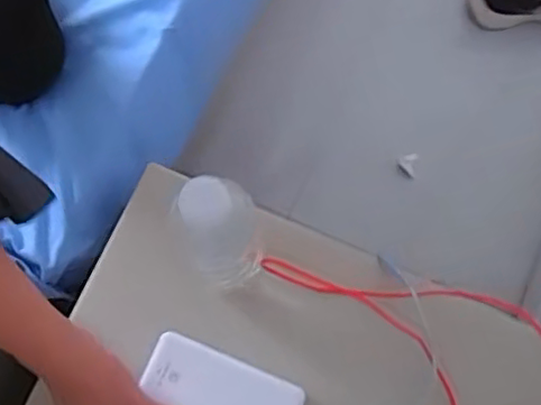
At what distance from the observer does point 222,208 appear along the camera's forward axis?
0.427 meters

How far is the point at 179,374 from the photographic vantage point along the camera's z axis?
58.0cm

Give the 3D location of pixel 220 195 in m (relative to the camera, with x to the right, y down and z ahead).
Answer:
(-0.032, -0.004, 0.426)

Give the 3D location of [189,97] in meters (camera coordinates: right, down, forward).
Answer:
(-0.093, -0.120, 0.769)

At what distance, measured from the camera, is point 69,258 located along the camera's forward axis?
2.210ft

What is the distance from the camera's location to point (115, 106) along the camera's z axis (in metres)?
0.705

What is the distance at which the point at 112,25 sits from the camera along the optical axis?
2.428 feet

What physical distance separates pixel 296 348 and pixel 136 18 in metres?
0.395

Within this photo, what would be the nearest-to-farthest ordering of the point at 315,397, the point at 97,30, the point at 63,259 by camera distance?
the point at 315,397
the point at 63,259
the point at 97,30

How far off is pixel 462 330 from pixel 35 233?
1.410ft

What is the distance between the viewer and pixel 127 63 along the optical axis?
2.344 ft

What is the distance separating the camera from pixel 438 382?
0.588 metres

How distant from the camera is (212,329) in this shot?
23.76 inches

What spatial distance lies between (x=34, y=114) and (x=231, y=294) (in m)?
0.293

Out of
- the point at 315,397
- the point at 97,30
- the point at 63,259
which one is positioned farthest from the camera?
the point at 97,30

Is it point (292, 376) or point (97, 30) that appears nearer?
point (292, 376)

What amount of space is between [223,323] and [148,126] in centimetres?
23.7

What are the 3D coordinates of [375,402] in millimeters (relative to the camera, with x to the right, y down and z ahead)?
(94, 178, 591)

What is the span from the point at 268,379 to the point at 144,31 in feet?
1.274

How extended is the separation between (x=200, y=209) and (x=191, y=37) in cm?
38.4

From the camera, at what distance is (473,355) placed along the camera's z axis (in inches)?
24.88

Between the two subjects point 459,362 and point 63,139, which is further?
point 63,139

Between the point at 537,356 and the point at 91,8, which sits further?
the point at 91,8
